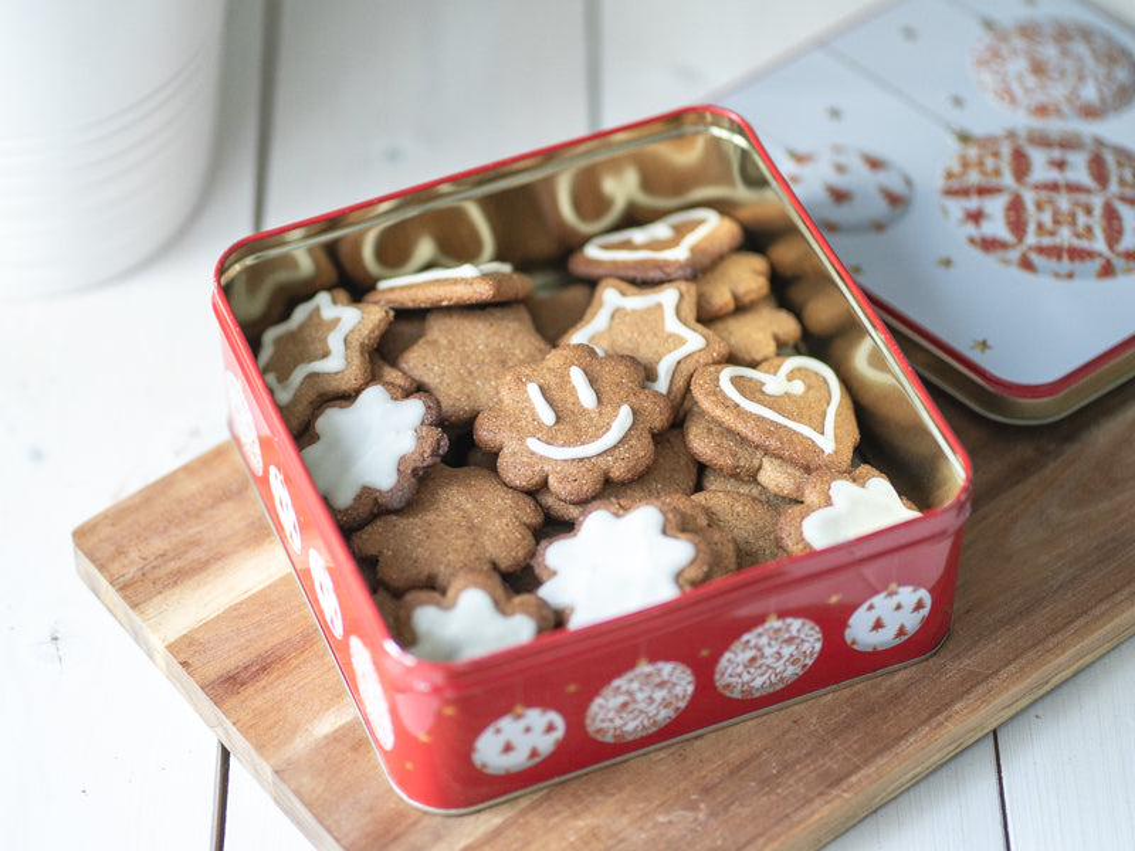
- the heart-shaped cookie at <783, 409> tip-to-tip length (centimeters): 5.4
- est. length of the white icing star at <615, 566> (centimeters): 4.5
- the gingerbread cookie at <572, 423> grip opening (centimeters): 5.9
